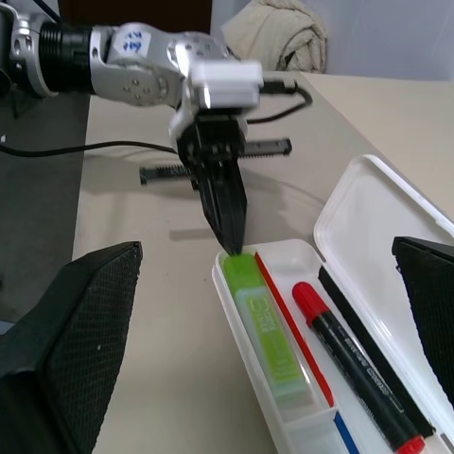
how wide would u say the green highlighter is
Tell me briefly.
The estimated width of the green highlighter is 25 millimetres.

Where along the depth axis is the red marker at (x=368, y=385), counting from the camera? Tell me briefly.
The estimated depth of the red marker at (x=368, y=385) from the camera is 236 millimetres.

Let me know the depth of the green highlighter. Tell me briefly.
The green highlighter has a depth from the camera of 280 millimetres.

